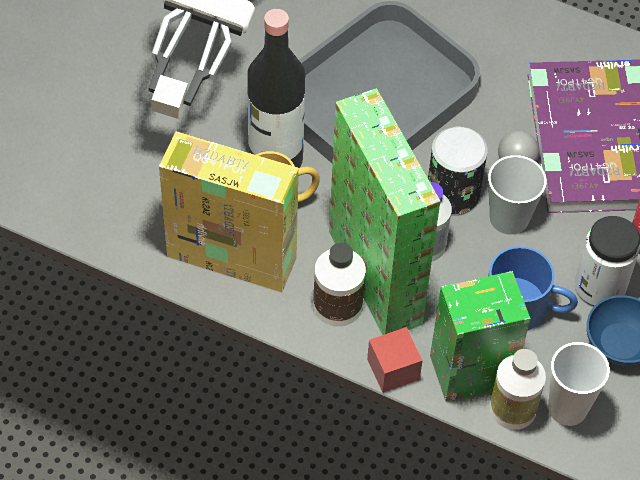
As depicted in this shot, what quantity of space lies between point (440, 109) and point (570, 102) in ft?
0.61

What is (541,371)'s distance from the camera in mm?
2188

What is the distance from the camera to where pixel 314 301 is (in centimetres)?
232.5

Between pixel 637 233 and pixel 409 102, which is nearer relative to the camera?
pixel 637 233

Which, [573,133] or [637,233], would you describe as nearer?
[637,233]

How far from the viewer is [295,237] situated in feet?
7.65

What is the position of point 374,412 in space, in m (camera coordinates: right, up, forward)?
(0.090, -0.286, 2.938)

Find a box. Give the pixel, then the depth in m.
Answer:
[477,333], 2.140 m

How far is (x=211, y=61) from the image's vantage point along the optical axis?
2.56 m

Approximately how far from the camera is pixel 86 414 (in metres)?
2.92

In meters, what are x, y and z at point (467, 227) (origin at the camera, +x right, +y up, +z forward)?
(0.201, 0.017, 2.420)

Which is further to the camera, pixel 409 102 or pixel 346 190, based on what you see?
pixel 409 102

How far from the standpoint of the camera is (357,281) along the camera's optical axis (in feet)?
7.41

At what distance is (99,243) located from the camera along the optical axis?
2392 millimetres

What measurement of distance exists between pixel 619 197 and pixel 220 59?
1.883 feet

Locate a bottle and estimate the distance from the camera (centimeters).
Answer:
(339, 285), 225.2 centimeters

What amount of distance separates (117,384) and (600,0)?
122.1cm

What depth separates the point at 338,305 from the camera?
228.5 cm

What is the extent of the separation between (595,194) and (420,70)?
32.5 centimetres
